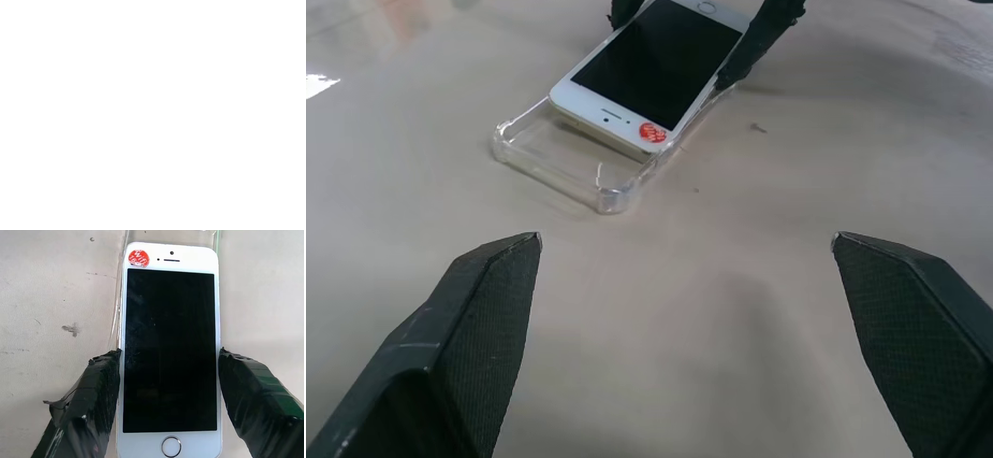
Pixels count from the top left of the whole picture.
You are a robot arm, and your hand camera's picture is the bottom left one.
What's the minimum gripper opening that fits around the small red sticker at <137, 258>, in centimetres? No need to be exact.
Roughly 1cm.
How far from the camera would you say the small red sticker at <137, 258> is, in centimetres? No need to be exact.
It's roughly 10cm from the lens.
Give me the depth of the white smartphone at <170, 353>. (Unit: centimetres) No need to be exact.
10cm or so.
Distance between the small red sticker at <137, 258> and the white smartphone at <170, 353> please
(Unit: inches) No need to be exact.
Just about 2in.
